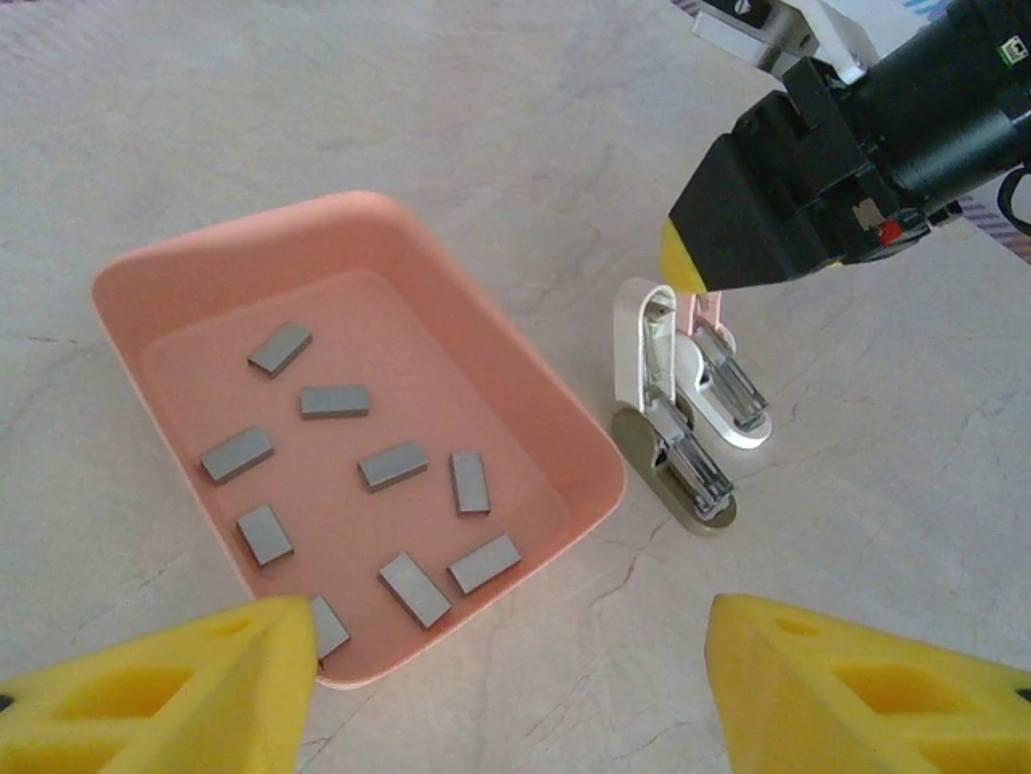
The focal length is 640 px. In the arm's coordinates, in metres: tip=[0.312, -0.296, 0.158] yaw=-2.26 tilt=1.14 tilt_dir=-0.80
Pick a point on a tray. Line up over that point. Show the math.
Tray: pixel (516, 345)
Going straight down, the gripper lands at: (404, 768)
Offset right in the picture ≈ 0.026 m
Offset up in the picture ≈ 0.142 m
Picture right, in the arm's axes = (cos(yaw), sin(yaw)) = (cos(-2.26), sin(-2.26)) = (-0.636, -0.772)
Picture up, in the arm's axes = (-sin(yaw), cos(yaw)) = (0.772, -0.636)
Move = offset right × picture right + offset up × picture up = 0.026 × (-0.636, -0.772) + 0.142 × (0.772, -0.636) = (0.093, -0.110) m
New position = tip + move = (0.312, -0.296) + (0.093, -0.110) = (0.405, -0.406) m
Distance to move = √(0.093² + (-0.110)²) = 0.144 m
Lined up already (within 0.02 m)? 0.144 ≥ 0.02, so no
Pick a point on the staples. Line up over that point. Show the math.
Staples: pixel (395, 465)
Going straight down, the gripper lands at: (404, 768)
Offset right in the picture ≈ -0.014 m
Offset up in the picture ≈ 0.102 m
Picture right, in the arm's axes = (cos(yaw), sin(yaw)) = (cos(-2.26), sin(-2.26)) = (-0.636, -0.772)
Picture up, in the arm's axes = (-sin(yaw), cos(yaw)) = (0.772, -0.636)
Move = offset right × picture right + offset up × picture up = -0.014 × (-0.636, -0.772) + 0.102 × (0.772, -0.636) = (0.088, -0.054) m
New position = tip + move = (0.312, -0.296) + (0.088, -0.054) = (0.400, -0.350) m
Distance to move = √(0.088² + (-0.054)²) = 0.103 m
Lined up already (within 0.02 m)? 0.103 ≥ 0.02, so no
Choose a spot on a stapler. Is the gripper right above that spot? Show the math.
Stapler: pixel (685, 420)
Going straight down, the gripper lands at: (404, 768)
Offset right in the picture ≈ 0.107 m
Offset up in the picture ≈ 0.132 m
Picture right, in the arm's axes = (cos(yaw), sin(yaw)) = (cos(-2.26), sin(-2.26)) = (-0.636, -0.772)
Picture up, in the arm's axes = (-sin(yaw), cos(yaw)) = (0.772, -0.636)
Move = offset right × picture right + offset up × picture up = 0.107 × (-0.636, -0.772) + 0.132 × (0.772, -0.636) = (0.034, -0.167) m
New position = tip + move = (0.312, -0.296) + (0.034, -0.167) = (0.346, -0.463) m
Distance to move = √(0.034² + (-0.167)²) = 0.170 m
Lined up (within 0.02 m)? 0.170 ≥ 0.02, so no
